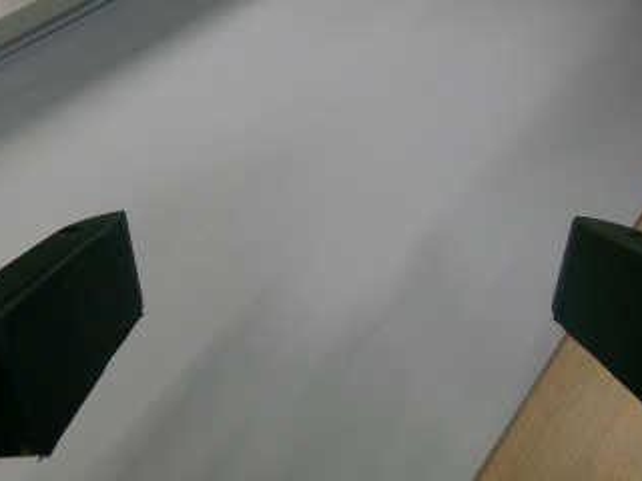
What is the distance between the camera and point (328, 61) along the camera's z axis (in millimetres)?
192

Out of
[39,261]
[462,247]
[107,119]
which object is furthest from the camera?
[107,119]

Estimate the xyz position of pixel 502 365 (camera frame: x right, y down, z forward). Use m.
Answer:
(0.053, 0.037, 0.128)

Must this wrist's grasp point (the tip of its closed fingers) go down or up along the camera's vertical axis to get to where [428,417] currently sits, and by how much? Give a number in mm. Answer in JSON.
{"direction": "down", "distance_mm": 42}

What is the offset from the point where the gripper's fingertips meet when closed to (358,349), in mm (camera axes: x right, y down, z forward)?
(2, 26, 16)

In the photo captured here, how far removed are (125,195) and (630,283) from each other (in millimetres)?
147

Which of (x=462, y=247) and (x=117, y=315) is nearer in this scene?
(x=117, y=315)

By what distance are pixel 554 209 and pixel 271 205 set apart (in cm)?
10.2

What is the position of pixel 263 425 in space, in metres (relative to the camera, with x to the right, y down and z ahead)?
(-0.015, 0.050, 0.116)

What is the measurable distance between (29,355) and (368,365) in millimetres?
88

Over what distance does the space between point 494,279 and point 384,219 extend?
0.041 meters

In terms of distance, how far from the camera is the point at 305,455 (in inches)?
4.46

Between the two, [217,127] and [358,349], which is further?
[217,127]

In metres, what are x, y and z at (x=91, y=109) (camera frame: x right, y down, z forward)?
(-0.092, -0.053, 0.172)

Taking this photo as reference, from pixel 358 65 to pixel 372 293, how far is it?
0.109 metres

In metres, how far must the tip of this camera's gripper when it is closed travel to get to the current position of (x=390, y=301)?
0.030

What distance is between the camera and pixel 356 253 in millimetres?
145

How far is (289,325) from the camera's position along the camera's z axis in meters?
0.131

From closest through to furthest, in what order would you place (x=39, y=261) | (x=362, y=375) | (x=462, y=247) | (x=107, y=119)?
(x=39, y=261) → (x=362, y=375) → (x=462, y=247) → (x=107, y=119)

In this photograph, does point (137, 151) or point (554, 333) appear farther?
point (137, 151)

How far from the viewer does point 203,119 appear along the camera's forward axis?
0.172 metres

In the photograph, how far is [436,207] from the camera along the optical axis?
6.13 inches

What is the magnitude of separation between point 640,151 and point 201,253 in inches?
6.87

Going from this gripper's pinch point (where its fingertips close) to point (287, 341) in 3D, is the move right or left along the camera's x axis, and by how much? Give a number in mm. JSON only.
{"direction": "left", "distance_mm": 19}

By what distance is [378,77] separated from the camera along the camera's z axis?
18.8 centimetres

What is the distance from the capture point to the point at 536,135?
0.175 meters

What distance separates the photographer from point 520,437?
0.122 m
